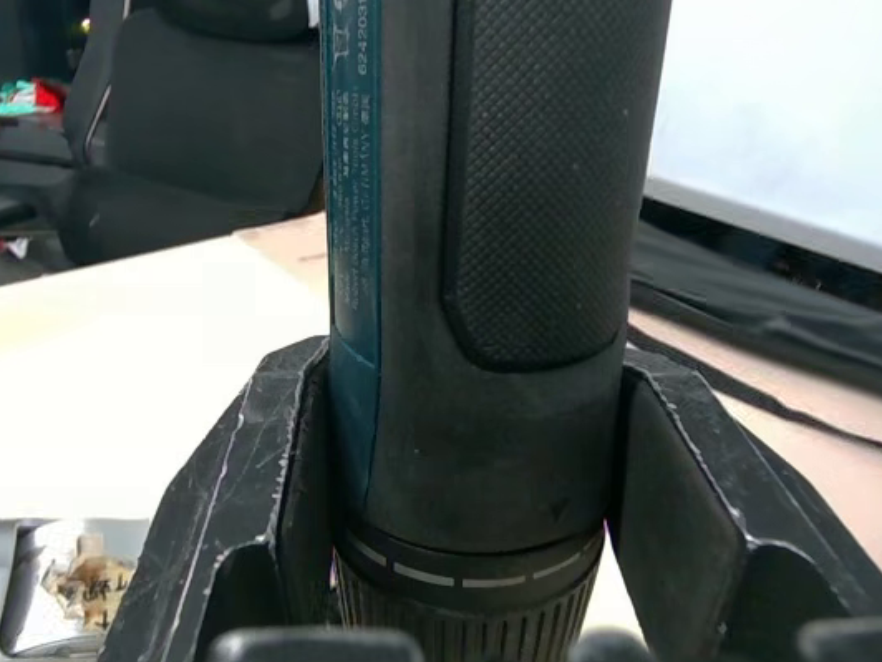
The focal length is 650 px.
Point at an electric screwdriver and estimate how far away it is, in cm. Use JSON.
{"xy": [498, 19], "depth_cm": 5.7}
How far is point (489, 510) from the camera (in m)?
0.072
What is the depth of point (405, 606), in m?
0.079
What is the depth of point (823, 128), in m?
0.777
